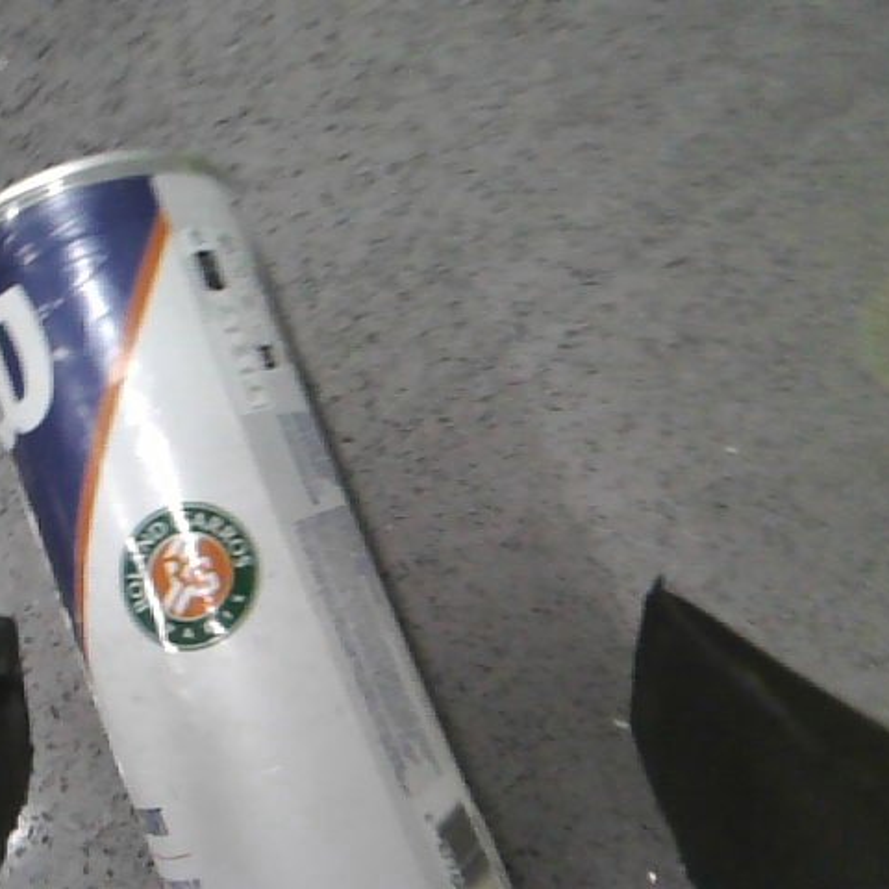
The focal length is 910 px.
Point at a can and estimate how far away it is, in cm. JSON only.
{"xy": [280, 751], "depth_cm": 18.8}
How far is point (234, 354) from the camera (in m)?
0.208
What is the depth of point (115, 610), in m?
0.194
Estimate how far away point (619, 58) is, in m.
0.328
